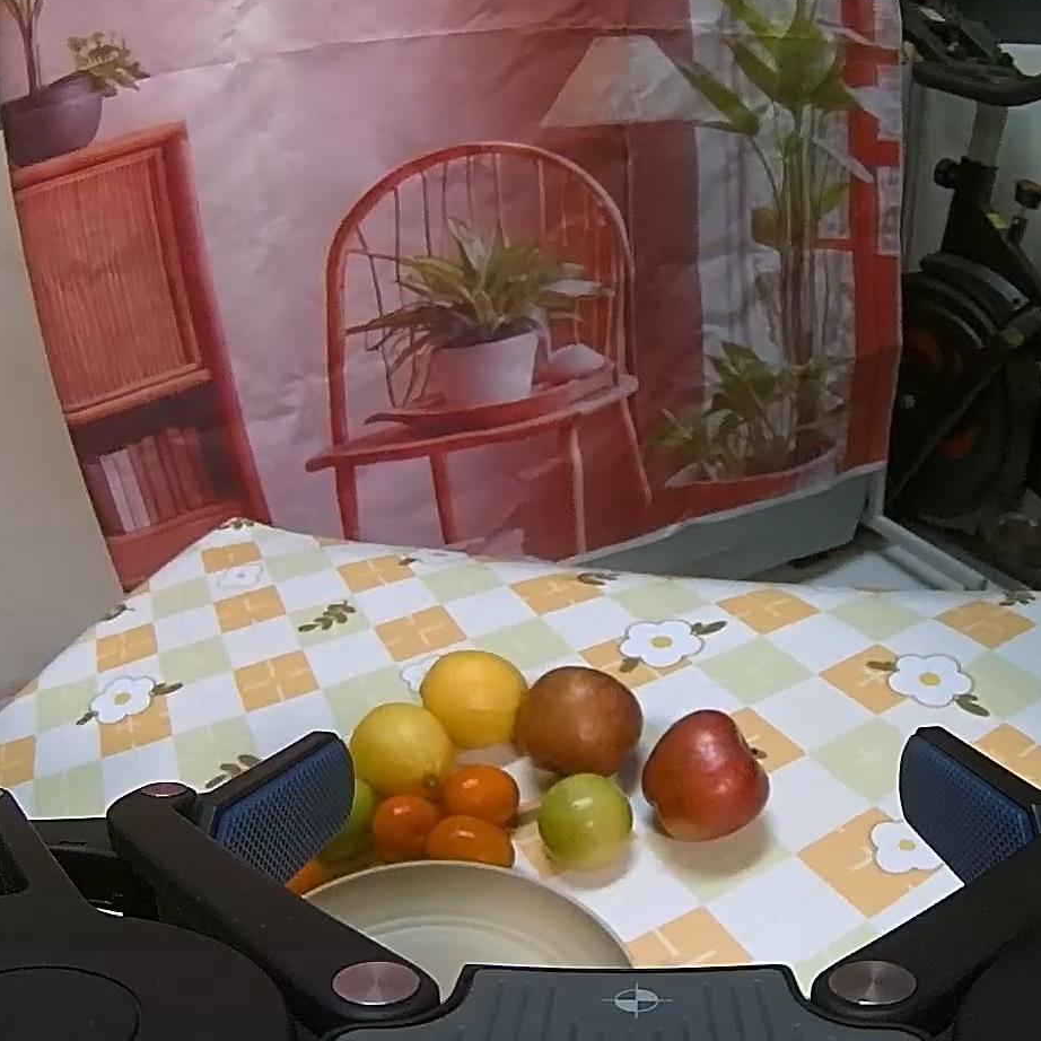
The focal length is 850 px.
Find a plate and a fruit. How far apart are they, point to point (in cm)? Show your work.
Plate: pixel (436, 913), depth ≈ 36.8 cm
Fruit: pixel (706, 786), depth ≈ 38.8 cm
Gap in the image plane ≈ 14.2 cm
Depth gap = 38.8 - 36.8 = 2.0 cm
Distance = √(gap in the image plane² + depth gap²) = √(14.2² + 2.0²) = 14.3 cm
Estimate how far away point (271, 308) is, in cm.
88.9
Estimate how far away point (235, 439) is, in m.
0.93
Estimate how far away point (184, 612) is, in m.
0.63
